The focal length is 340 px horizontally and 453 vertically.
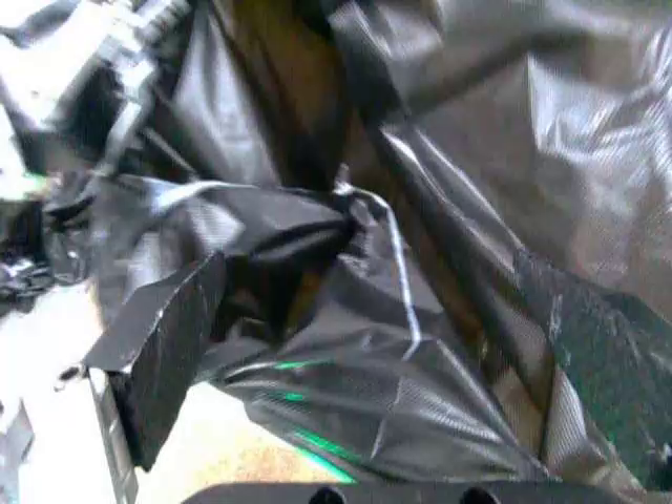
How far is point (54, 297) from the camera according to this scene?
73.1cm

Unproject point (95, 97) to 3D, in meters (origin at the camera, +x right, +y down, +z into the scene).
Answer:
(-0.121, -0.061, 0.173)

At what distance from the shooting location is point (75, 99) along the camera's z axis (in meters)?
0.16

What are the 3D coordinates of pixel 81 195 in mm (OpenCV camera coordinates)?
(-501, -89, 677)

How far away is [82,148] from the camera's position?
0.568ft

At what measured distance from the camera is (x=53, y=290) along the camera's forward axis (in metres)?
0.74

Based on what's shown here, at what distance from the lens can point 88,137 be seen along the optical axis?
6.87 inches

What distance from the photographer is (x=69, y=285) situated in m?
0.73

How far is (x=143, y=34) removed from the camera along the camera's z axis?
18.3cm

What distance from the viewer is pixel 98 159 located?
7.11 inches

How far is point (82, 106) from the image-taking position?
0.553 feet
